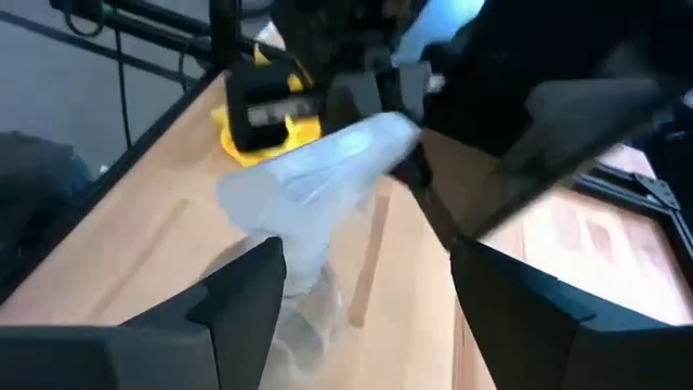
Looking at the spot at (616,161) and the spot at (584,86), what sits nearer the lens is the spot at (584,86).
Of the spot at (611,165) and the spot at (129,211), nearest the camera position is the spot at (129,211).
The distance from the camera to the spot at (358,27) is 22.3 centimeters.
